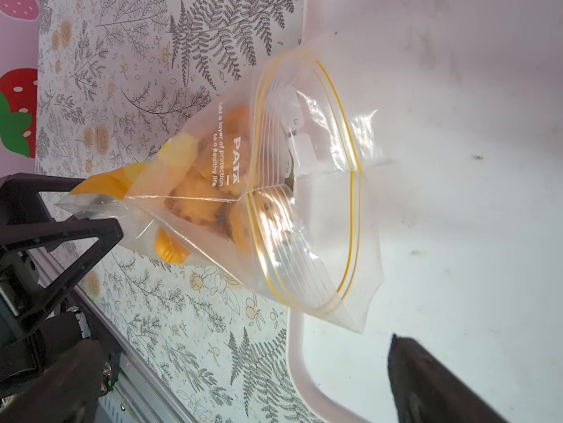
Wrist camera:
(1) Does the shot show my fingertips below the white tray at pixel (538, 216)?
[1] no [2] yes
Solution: [2]
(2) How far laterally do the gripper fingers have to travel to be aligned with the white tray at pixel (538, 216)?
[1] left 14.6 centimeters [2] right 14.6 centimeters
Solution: [2]
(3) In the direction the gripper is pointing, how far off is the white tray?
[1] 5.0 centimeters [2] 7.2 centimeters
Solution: [2]
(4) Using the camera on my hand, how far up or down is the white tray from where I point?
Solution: Up 0.3 centimeters
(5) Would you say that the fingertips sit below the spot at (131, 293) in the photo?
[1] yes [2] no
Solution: [1]
